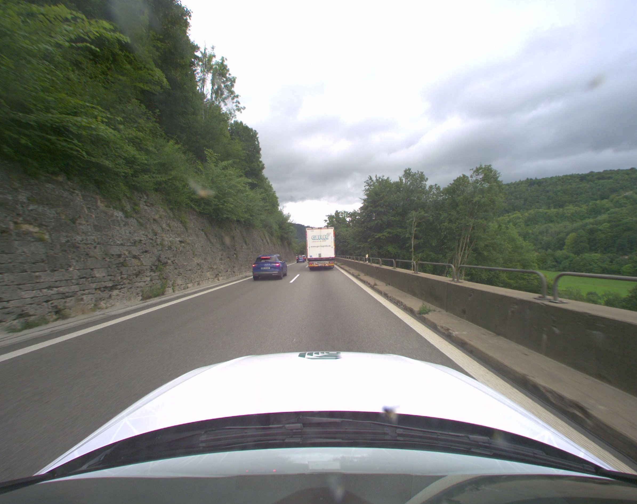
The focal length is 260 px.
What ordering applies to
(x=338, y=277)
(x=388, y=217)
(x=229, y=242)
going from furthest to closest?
(x=388, y=217) → (x=229, y=242) → (x=338, y=277)

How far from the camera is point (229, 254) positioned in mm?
19385

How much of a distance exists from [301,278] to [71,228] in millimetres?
11464

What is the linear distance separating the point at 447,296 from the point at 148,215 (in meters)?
11.6

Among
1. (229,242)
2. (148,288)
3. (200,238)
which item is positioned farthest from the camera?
(229,242)

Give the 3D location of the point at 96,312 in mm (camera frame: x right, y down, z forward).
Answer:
(-6096, 1650, 7032)

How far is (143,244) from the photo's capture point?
1012 centimetres

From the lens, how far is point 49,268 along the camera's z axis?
249 inches

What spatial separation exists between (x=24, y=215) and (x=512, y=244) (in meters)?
63.0

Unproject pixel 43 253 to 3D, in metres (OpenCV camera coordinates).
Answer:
(-6.76, 0.03, 6.29)

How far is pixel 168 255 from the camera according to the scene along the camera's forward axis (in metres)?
11.5

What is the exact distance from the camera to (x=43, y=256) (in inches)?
247

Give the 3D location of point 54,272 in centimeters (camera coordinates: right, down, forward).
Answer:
(-667, 51, 648)

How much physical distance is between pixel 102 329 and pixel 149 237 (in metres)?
5.77

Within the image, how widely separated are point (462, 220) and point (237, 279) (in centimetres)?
4271

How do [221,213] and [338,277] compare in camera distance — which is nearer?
[338,277]

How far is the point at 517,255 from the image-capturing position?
5073 centimetres

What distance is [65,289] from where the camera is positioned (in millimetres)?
6544

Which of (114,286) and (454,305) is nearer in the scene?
(454,305)

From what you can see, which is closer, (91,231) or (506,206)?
(91,231)

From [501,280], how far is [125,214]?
6126 centimetres

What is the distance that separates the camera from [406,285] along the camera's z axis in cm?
897

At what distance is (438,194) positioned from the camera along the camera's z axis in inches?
1974
